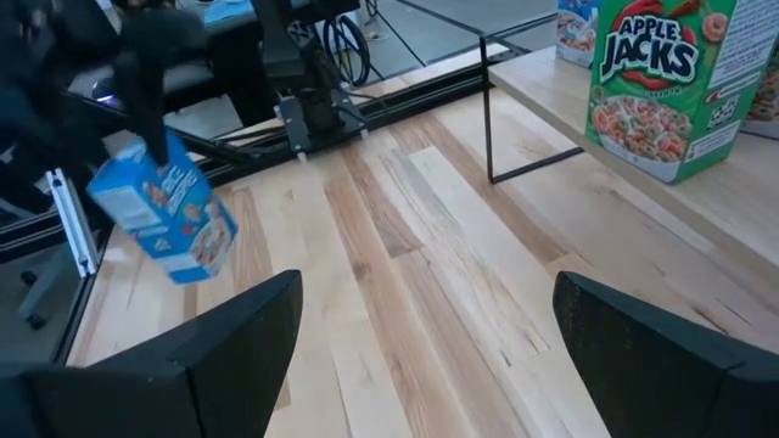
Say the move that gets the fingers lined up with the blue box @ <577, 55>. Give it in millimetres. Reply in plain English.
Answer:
Pointing the fingers straight at the blue box @ <577, 55> calls for a shift of 158 millimetres right and 73 millimetres up.
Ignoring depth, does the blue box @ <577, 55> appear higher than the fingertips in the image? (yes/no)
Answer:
Yes.
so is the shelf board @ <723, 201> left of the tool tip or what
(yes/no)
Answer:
No
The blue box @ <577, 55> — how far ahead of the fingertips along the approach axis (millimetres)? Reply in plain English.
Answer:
Depth-wise, along the approach, the blue box @ <577, 55> lies in front of the fingers by 300 millimetres.
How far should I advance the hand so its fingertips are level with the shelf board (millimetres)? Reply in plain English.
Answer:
In the pointing direction, the distance still to close between the jaws and the shelf board is 111 millimetres.
